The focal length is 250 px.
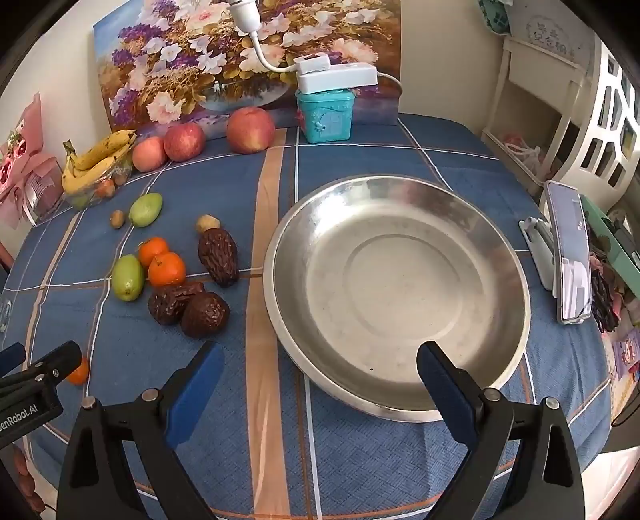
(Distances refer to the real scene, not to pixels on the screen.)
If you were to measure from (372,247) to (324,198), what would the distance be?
6.7cm

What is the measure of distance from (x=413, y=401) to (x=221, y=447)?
0.463 feet

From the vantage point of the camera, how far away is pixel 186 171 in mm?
320

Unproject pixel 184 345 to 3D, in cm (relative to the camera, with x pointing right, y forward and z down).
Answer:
(-11.5, 18.2, 6.1)

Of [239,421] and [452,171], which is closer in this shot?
[239,421]

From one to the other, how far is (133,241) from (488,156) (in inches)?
23.73

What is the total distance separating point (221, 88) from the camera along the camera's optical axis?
314 millimetres

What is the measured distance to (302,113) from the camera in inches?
12.33

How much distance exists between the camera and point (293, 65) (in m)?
0.249

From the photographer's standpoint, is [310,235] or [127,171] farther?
[127,171]

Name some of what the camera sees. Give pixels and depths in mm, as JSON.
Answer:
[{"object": "metal dish", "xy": [396, 288], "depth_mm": 208}]

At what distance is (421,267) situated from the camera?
0.717ft

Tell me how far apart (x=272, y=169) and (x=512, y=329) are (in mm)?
322

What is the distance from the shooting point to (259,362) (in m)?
0.175

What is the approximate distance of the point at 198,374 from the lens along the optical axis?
0.261 feet

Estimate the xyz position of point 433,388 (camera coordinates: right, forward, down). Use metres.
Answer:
(0.049, 0.089, 0.048)

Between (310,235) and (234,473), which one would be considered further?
(310,235)

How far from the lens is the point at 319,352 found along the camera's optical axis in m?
0.167
